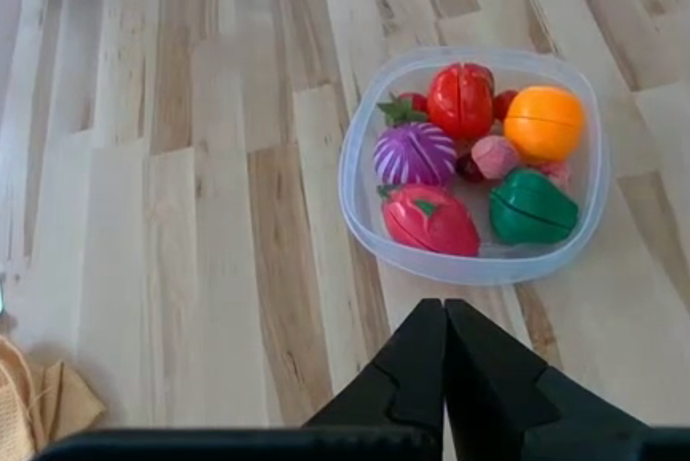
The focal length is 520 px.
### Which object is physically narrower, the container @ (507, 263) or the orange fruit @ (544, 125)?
the orange fruit

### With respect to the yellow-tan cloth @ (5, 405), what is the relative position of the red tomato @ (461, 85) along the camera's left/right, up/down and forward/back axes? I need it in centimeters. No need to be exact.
right: 31 cm, up: 22 cm and forward: 2 cm

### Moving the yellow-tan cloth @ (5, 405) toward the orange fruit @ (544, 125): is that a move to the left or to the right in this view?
right

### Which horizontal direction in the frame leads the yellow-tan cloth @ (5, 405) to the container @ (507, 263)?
right

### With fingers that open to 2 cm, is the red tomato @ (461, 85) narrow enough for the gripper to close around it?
no

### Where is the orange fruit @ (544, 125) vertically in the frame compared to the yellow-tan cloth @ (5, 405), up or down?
up

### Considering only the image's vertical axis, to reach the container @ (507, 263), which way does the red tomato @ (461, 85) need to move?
down

